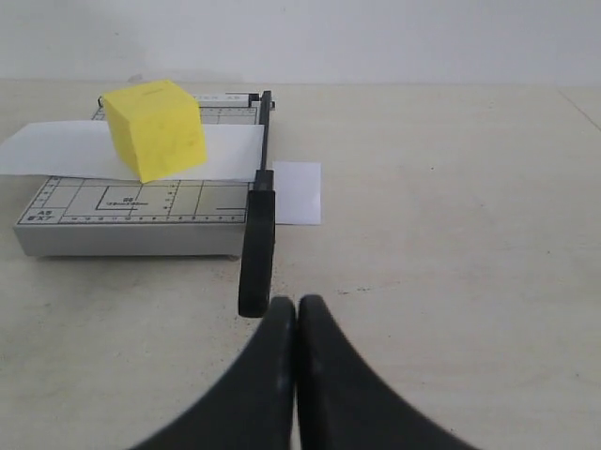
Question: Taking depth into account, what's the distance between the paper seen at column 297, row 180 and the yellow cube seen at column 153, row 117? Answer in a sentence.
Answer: Measured in 3D, the distance from the paper seen at column 297, row 180 to the yellow cube seen at column 153, row 117 is 157 mm.

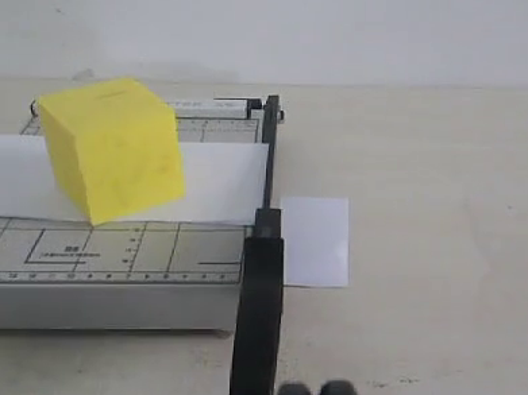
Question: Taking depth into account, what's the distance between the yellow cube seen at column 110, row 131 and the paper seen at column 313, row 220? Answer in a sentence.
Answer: Measured in 3D, the distance from the yellow cube seen at column 110, row 131 to the paper seen at column 313, row 220 is 158 mm.

